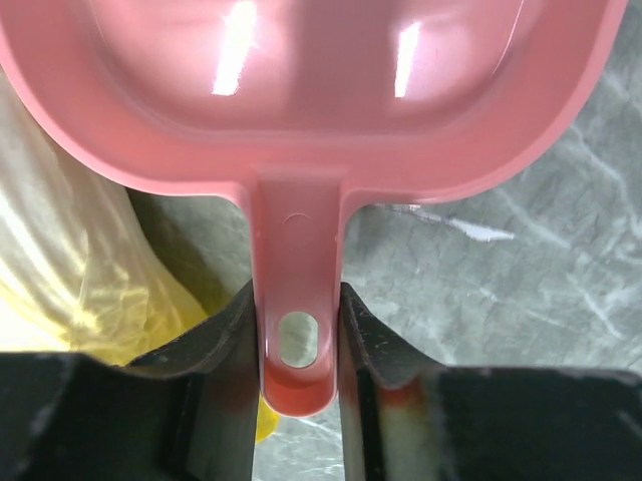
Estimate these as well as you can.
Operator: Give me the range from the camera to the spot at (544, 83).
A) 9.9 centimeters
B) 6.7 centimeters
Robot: A) 9.9 centimeters
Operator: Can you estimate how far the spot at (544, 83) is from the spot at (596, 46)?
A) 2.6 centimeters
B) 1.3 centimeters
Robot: B) 1.3 centimeters
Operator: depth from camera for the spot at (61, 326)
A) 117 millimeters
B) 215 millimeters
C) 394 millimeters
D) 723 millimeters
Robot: A) 117 millimeters
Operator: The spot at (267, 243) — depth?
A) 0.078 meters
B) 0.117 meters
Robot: B) 0.117 meters
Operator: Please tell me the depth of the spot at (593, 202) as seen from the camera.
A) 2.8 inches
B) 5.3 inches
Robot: B) 5.3 inches
